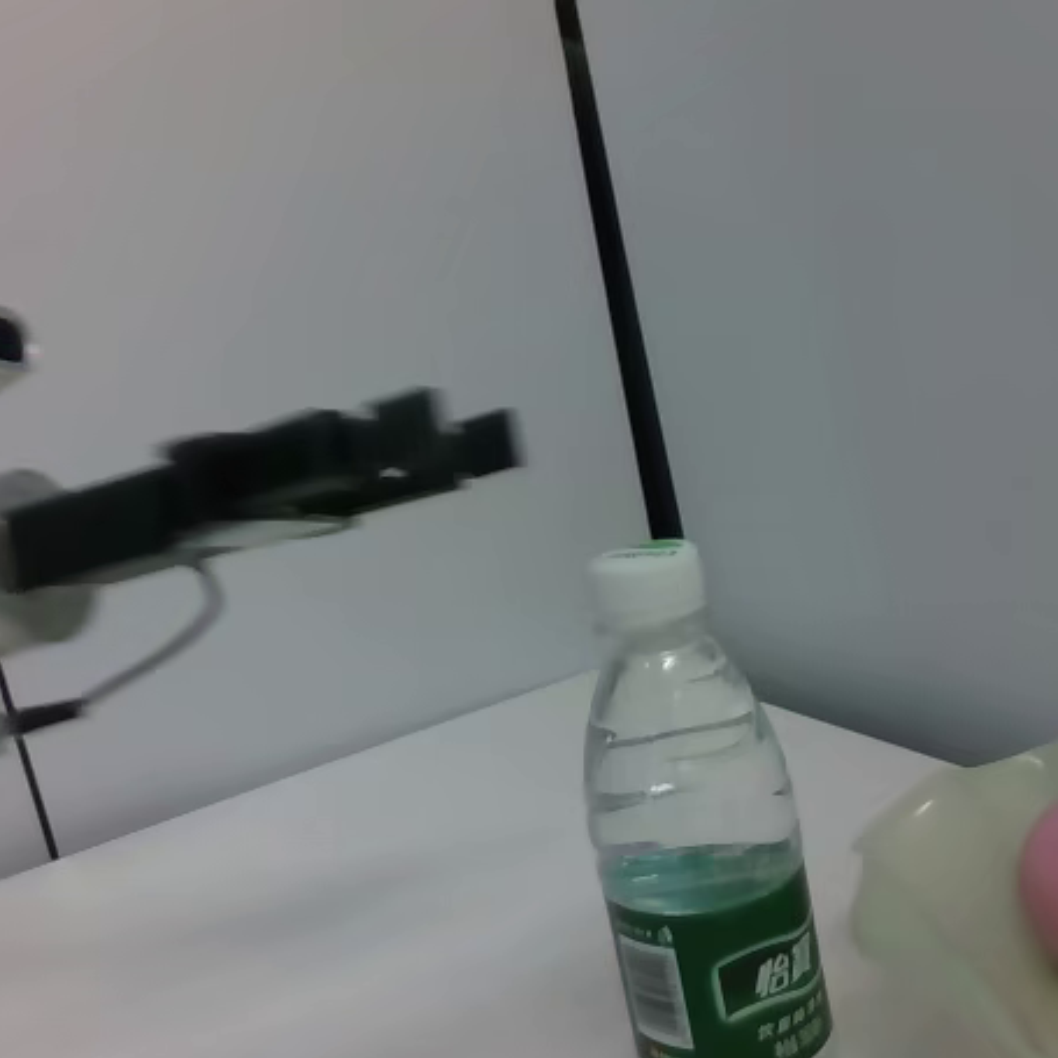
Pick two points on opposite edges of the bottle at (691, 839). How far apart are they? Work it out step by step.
True size ~ 5.7 cm
Edge pixels: (599, 858), (795, 818)
Apparent size = sqrt((795 - 599)**2 + (858 - 818)**2) = 200 px
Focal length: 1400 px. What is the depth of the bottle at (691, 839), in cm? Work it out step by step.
Distance = focal length * true size / apparent size = 1400 * 5.7 / 200 = 39.9 cm
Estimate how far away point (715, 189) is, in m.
0.742
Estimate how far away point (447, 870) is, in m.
0.651
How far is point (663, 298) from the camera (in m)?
0.823
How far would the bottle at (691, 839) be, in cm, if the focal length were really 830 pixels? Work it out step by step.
Distance = focal length * true size / apparent size = 830 * 5.7 / 200 = 23.7 cm
